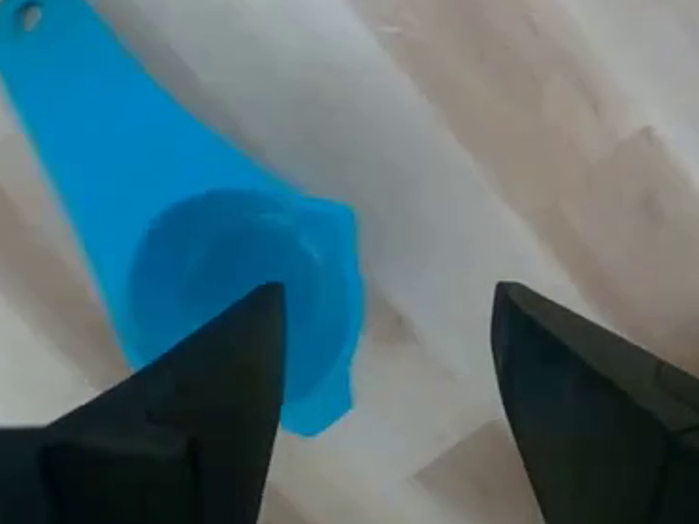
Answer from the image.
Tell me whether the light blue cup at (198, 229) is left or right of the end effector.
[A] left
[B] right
A
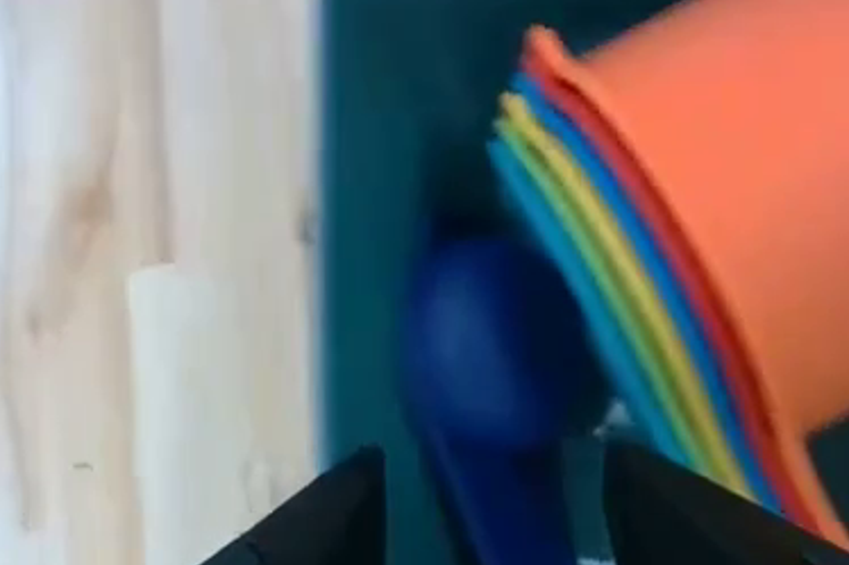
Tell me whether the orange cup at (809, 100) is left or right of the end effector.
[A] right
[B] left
A
